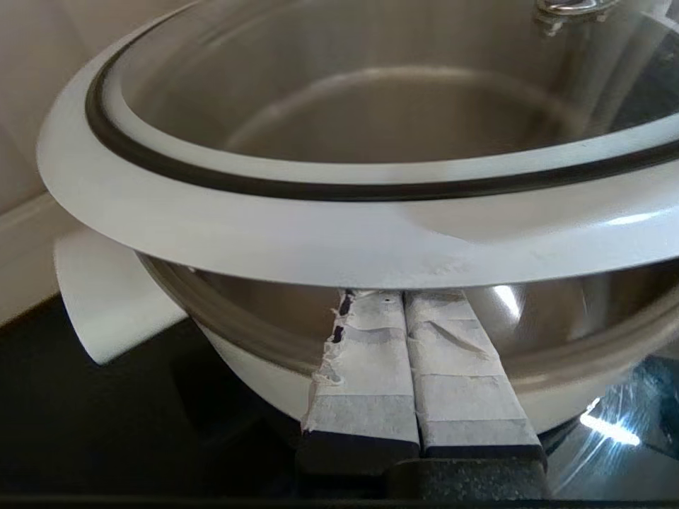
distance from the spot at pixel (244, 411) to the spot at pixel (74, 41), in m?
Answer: approx 0.267m
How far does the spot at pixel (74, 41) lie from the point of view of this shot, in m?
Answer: 0.310m, roughly.
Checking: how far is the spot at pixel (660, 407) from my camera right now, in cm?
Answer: 24.8cm, roughly.
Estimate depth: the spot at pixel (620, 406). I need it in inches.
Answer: It's roughly 9.9in from the lens.
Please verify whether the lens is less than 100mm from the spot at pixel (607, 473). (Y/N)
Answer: N
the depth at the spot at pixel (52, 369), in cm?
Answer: Maybe 29.6cm.
